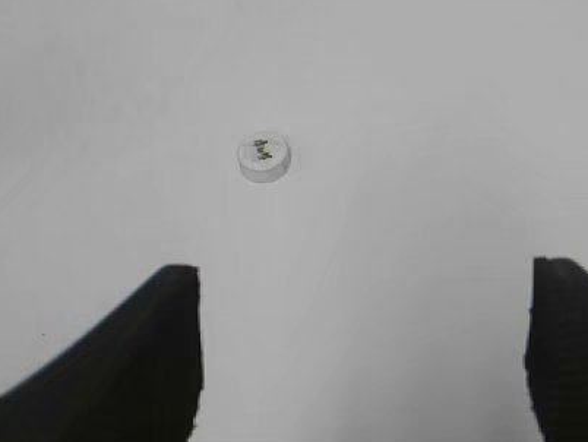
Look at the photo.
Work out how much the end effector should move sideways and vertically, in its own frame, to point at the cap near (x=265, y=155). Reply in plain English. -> Aligning the claw with the cap near (x=265, y=155) in the tool frame takes 5.4 centimeters left and 9.1 centimeters down.
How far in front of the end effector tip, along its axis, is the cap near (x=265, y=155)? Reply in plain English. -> Ignoring sideways offset, the cap near (x=265, y=155) is ahead of the fingertips along the approach axis by 27.8 centimeters.
